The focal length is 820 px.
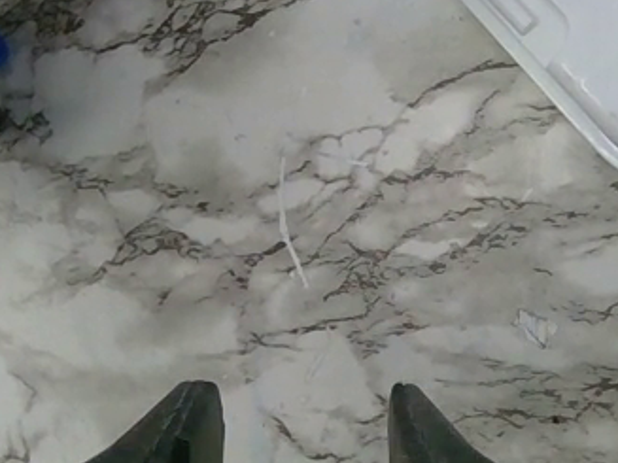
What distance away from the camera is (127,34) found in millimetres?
289

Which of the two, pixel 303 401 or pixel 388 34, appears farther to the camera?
pixel 303 401

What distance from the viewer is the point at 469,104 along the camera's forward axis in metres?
0.22

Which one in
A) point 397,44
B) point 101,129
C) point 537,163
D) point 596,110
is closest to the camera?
point 596,110

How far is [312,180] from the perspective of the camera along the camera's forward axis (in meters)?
0.25

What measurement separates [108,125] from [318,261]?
0.322 feet

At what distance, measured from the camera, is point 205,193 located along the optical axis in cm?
27.4

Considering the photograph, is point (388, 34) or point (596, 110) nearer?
point (596, 110)

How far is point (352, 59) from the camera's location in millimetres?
241

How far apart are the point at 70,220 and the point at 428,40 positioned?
15.4 cm

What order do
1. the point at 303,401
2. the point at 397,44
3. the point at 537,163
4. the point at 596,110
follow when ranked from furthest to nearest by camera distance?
1. the point at 303,401
2. the point at 397,44
3. the point at 537,163
4. the point at 596,110

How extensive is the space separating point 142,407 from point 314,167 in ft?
0.37

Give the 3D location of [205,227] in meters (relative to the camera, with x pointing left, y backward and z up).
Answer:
(0.034, -0.275, 0.001)

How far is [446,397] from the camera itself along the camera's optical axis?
0.23 m

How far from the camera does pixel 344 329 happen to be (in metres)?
0.25

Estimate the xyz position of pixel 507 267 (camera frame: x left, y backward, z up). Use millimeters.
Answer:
(-53, -219, -10)

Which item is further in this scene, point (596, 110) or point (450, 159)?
point (450, 159)

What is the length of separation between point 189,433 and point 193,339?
168 mm

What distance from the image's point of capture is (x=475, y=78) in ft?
0.73

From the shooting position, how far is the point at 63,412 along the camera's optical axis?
319 mm

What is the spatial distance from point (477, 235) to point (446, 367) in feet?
0.13

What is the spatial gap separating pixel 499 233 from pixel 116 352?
0.15 metres

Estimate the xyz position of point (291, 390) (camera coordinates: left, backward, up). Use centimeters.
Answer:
(0.5, -25.9, -5.1)
